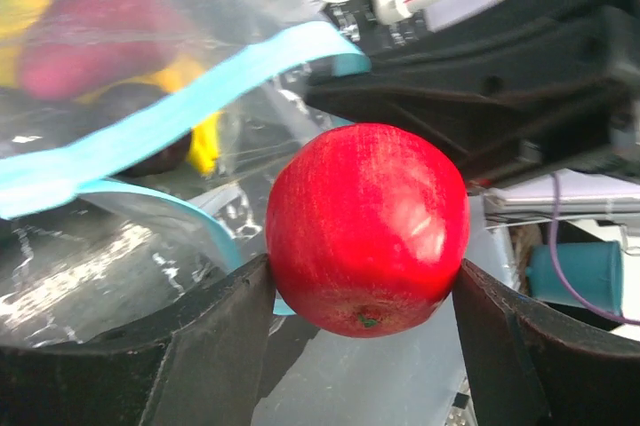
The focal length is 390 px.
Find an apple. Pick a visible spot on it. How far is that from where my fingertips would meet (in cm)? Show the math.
Where the fingertips would meet: at (362, 262), depth ≈ 14.9 cm
Apple: at (367, 226), depth ≈ 11.2 cm
Ahead = object depth − fingertip depth = 11.2 − 14.9 = -3.7 cm
Right of the fingertips ≈ 0.2 cm
Down from the fingertips ≈ -1.5 cm
Distance = √(ahead² + right² + down²) = √((-3.7)² + 0.2² + (-1.5)²) = 4.0 cm
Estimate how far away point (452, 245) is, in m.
0.125
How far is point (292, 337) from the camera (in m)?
0.433
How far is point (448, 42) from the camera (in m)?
0.152
